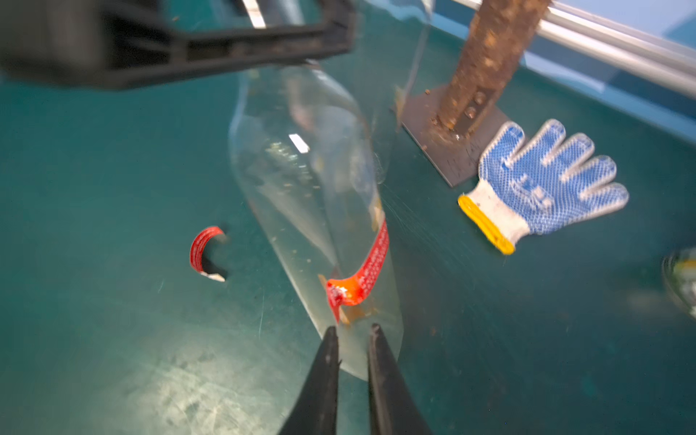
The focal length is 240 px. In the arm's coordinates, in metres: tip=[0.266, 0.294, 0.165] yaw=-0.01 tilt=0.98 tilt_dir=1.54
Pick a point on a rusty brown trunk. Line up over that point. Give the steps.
Rusty brown trunk: pixel (504, 24)
Spot straight below the gripper: (343, 347)
Gap right in the image ≈ 0.134 m
Gap up in the image ≈ 0.230 m
Image right, in the arm's axes = (cos(yaw), sin(yaw)) = (cos(-0.01), sin(-0.01)) = (1.000, -0.010)
Image up, in the arm's axes = (-sin(yaw), cos(yaw)) = (0.010, 1.000)
Move = gap right × image right + gap up × image up = 0.134 × (1.000, -0.010) + 0.230 × (0.010, 1.000) = (0.136, 0.229) m
New position = tip + move = (0.266, 0.294) + (0.136, 0.229) = (0.402, 0.523) m
Length of the move = √(0.136² + 0.229²) = 0.266 m
Lined up before the move (within 0.02 m)? 0.266 ≥ 0.02, so no
